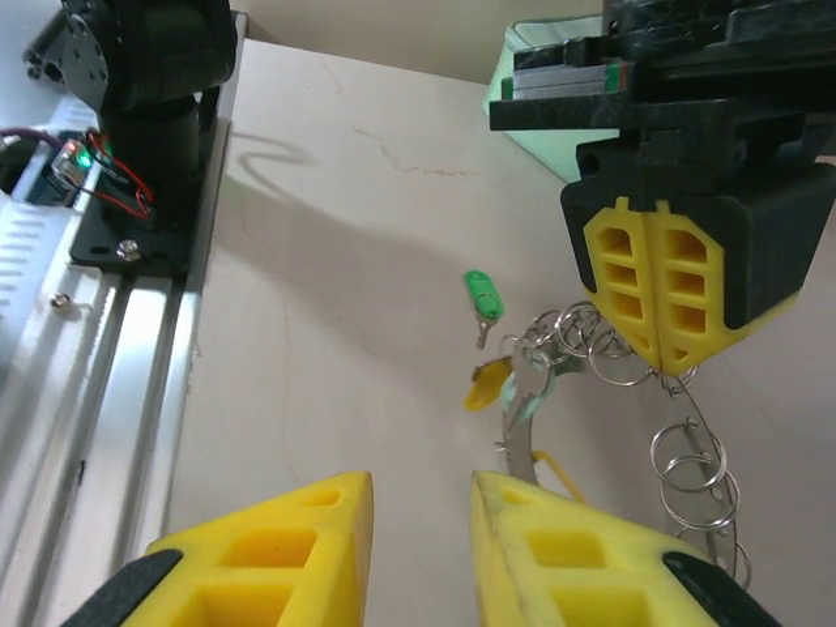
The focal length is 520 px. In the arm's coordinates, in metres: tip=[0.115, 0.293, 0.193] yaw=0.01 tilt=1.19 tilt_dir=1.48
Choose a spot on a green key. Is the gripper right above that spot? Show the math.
Green key: at (481, 294)
Where the gripper would land: below the image
Gap right in the image ≈ 0.093 m
Gap up in the image ≈ 0.228 m
Image right, in the arm's axes = (cos(yaw), sin(yaw)) = (cos(0.01), sin(0.01)) = (1.000, 0.010)
Image up, in the arm's axes = (-sin(yaw), cos(yaw)) = (-0.010, 1.000)
Move = gap right × image right + gap up × image up = 0.093 × (1.000, 0.010) + 0.228 × (-0.010, 1.000) = (0.091, 0.229) m
Goal = tip + move = (0.115, 0.293) + (0.091, 0.229) = (0.206, 0.522) m
Length of the move = √(0.091² + 0.229²) = 0.246 m
Lined up (within 0.02 m)? 0.246 ≥ 0.02, so no
